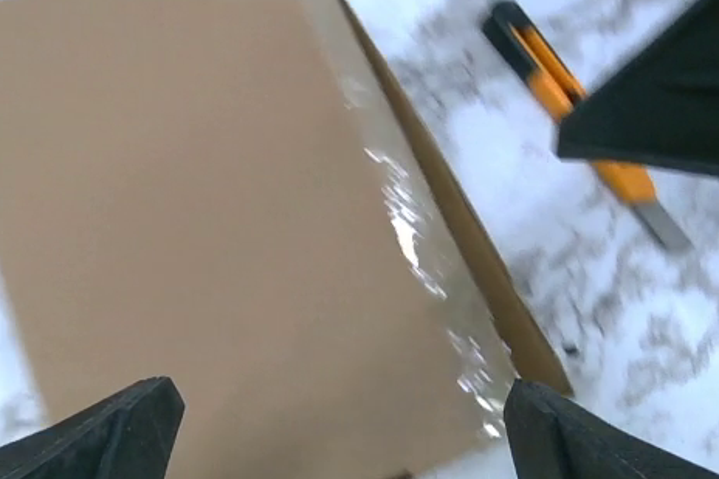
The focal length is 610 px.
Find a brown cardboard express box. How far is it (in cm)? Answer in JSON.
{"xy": [192, 141], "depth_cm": 26.2}
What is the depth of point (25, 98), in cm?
25.2
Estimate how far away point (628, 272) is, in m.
0.368
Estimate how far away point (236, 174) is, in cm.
26.2
